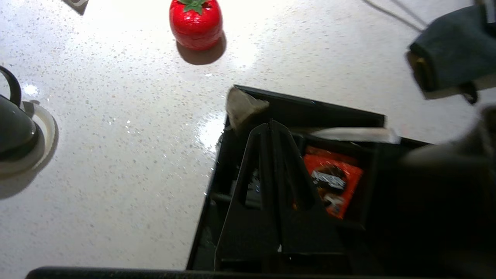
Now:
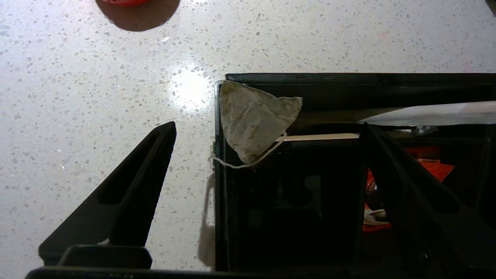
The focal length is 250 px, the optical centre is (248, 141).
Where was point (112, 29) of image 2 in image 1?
[180, 61]
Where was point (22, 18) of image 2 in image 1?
[135, 46]
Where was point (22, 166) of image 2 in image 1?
[105, 124]
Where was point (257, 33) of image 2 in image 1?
[265, 79]
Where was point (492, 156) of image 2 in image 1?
[378, 162]
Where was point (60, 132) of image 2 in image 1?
[133, 110]
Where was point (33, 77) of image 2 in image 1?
[129, 77]
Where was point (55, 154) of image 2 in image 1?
[125, 121]
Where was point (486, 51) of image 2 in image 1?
[417, 120]
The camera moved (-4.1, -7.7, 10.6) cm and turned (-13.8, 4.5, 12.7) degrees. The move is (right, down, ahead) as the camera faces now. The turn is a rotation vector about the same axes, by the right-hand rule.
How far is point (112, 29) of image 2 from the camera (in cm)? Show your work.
Match in image 1: (180, 61)
Lens distortion: small
With the camera's turn undone = (180, 61) rotated by (13.8, -4.5, -12.7) degrees = (124, 7)
Shift in y = 7 − 29 = -22 px
Pixels from centre = 7 − 141 = -134 px
Depth = (focal length × move down − pixels from centre × move ahead) / shift = (250 × (-7.7) − (-134) × 10.6) / (-22) = (-1925 − (-1420.4)) / (-22) = -504.6 / (-22) = 22.9 cm
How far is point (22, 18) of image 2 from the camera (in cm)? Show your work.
Match in image 1: (135, 46)
Lens distortion: small
With the camera's turn undone = (135, 46) rotated by (13.8, -4.5, -12.7) degrees = (65, -1)
Shift in x = 65 − 22 = 43 px
Pixels from centre = 65 − 248 = -183 px
Depth = (focal length × move right − pixels from centre × move ahead) / shift = (250 × (-4.1) − (-183) × 10.6) / 43 = (-1025 − (-1939.8)) / 43 = 914.8 / 43 = 21.3 cm
